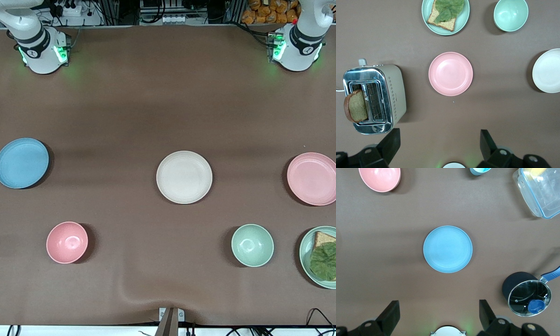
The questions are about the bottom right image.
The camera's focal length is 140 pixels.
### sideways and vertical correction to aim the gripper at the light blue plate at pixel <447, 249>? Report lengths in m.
Right by 0.009 m, up by 0.024 m.

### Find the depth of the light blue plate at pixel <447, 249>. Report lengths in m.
About 0.577 m.

